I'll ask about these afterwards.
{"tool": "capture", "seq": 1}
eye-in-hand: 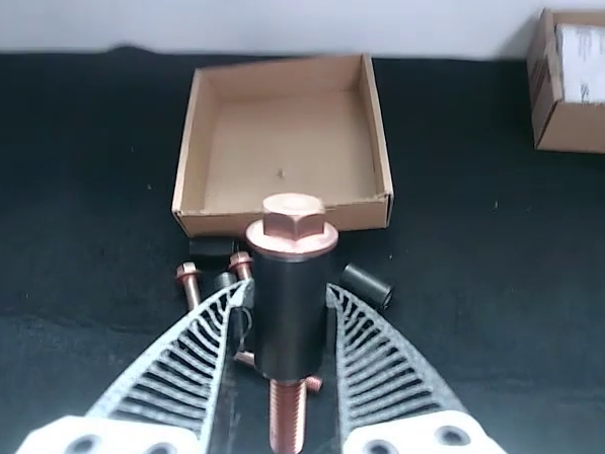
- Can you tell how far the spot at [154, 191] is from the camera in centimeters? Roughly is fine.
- 41 centimeters
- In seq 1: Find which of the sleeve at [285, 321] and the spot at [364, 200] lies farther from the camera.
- The spot at [364, 200]
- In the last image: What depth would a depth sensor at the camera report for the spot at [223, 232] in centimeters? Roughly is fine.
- 35 centimeters
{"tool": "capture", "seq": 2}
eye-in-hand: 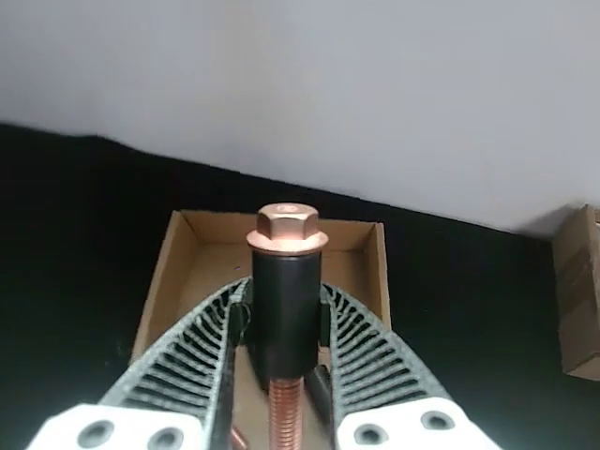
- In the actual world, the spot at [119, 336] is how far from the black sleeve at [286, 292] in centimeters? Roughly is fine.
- 25 centimeters
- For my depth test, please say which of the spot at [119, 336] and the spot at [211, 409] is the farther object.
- The spot at [119, 336]
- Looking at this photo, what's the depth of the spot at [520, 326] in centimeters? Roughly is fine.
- 32 centimeters
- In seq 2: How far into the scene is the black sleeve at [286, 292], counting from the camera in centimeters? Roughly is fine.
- 12 centimeters
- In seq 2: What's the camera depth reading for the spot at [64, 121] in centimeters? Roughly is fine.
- 40 centimeters
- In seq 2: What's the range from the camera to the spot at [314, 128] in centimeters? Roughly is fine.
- 33 centimeters
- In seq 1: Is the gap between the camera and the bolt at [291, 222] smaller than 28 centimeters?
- Yes
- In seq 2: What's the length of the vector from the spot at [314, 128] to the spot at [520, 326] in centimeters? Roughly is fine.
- 21 centimeters
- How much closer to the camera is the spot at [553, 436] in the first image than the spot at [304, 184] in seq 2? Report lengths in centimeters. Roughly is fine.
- 12 centimeters
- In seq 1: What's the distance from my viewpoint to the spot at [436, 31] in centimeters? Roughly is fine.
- 42 centimeters
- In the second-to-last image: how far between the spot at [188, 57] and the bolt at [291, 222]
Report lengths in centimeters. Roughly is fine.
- 43 centimeters
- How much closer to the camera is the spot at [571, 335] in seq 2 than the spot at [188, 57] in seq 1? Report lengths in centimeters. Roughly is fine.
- 18 centimeters
